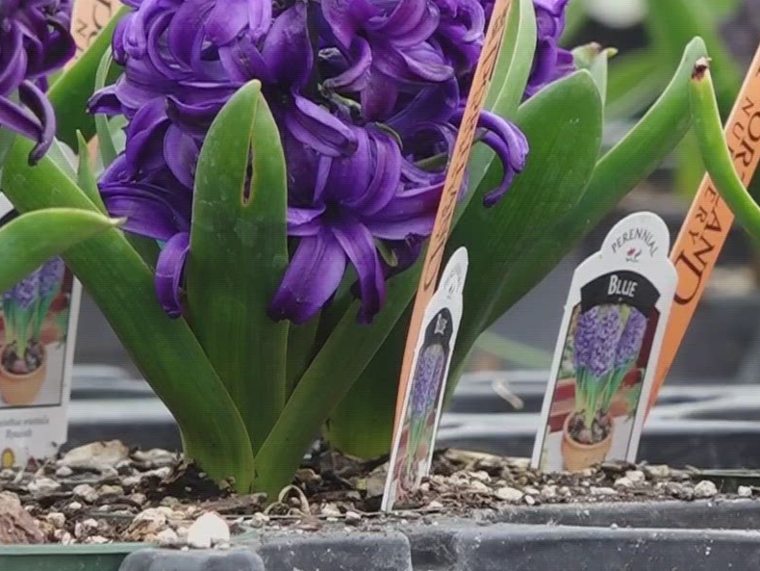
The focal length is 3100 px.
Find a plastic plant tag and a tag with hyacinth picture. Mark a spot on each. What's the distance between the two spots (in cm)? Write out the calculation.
Plastic plant tag: pixel (460, 178), depth ~ 57.8 cm
Tag with hyacinth picture: pixel (426, 383), depth ~ 59.8 cm
Difference across the image ~ 4.0 cm
Depth difference = 59.8 - 57.8 = 2.0 cm
Total distance = sqrt(difference across the image**2 + depth difference**2) = sqrt(4.0**2 + 2.0**2) = 4.5 cm
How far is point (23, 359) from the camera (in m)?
0.670
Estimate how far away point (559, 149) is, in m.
0.604
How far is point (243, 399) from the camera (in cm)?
60.2
